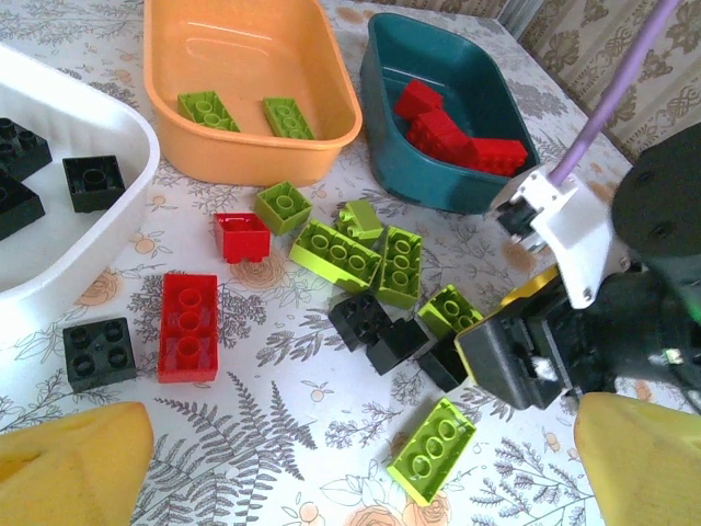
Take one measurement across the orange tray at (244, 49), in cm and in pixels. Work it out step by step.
Physical size ~ 16.2 cm
Edges: (147, 93), (354, 93)
Size in the image = 354 - 147 = 207 px
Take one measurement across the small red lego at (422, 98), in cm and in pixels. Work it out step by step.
Physical size ~ 4.2 cm
Edges: (408, 119), (430, 87)
Size in the image = sqrt((430 - 408)**2 + (119 - 87)**2) = 39 px
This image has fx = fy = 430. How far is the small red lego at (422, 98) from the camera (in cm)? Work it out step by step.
Distance = focal length * physical size / size in the image = 430 * 4.2 / 39 = 46.3 cm
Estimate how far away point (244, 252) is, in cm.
29.2
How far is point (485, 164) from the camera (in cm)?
39.8
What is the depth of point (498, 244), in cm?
42.6
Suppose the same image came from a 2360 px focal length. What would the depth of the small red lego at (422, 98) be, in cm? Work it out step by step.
Distance = focal length * physical size / size in the image = 2360 * 4.2 / 39 = 254.2 cm
